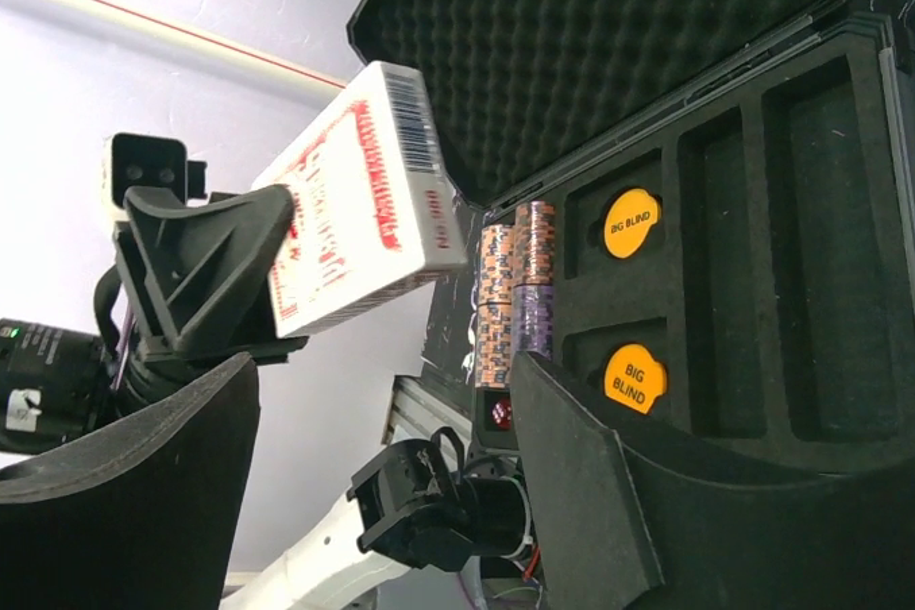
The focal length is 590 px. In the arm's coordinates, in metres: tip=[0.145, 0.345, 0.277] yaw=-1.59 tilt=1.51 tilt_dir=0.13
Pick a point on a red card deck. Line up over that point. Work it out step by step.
Red card deck: pixel (361, 219)
Going straight down, the gripper lands at: (896, 448)
Gap right in the picture ≈ -0.009 m
Gap up in the picture ≈ 0.053 m
Picture right, in the arm's axes = (cos(yaw), sin(yaw)) = (cos(-1.59), sin(-1.59)) = (-0.019, -1.000)
Picture up, in the arm's axes = (-sin(yaw), cos(yaw)) = (1.000, -0.019)
Move = gap right × picture right + gap up × picture up = -0.009 × (-0.019, -1.000) + 0.053 × (1.000, -0.019) = (0.053, 0.008) m
Goal = tip + move = (0.145, 0.345) + (0.053, 0.008) = (0.198, 0.353) m
Distance to move = √(0.053² + 0.008²) = 0.054 m
Already lined up (within 0.02 m)? 0.054 ≥ 0.02, so no
